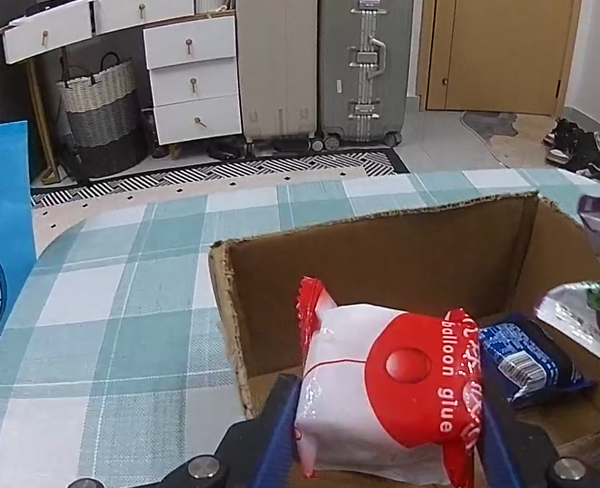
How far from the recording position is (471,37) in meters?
2.037

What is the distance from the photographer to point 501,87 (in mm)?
2212

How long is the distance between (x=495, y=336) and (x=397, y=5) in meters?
1.577

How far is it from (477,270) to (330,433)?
0.183m

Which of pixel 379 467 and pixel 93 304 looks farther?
pixel 93 304

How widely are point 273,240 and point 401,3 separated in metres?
1.574

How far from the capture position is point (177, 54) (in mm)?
1531

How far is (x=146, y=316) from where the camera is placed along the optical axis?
340mm

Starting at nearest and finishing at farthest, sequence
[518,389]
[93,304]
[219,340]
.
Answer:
[518,389]
[219,340]
[93,304]

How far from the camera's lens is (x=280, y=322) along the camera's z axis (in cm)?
24.6

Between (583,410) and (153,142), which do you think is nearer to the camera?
(583,410)

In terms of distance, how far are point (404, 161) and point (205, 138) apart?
846 millimetres

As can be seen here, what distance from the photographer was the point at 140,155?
1.843 meters

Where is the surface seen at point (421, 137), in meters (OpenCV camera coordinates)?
(0.556, -0.512, 1.914)

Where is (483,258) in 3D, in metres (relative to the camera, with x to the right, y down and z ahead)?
(0.113, 0.008, 0.246)

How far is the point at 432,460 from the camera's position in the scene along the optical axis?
102mm

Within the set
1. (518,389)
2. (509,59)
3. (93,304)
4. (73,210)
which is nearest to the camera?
(518,389)

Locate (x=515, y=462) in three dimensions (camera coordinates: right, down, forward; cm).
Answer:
(4.4, 4.6, 7.2)

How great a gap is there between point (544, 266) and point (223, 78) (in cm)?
161.9

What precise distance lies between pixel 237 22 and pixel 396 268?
1548 millimetres

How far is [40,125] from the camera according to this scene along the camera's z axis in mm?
1741

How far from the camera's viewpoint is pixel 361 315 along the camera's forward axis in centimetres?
12.8
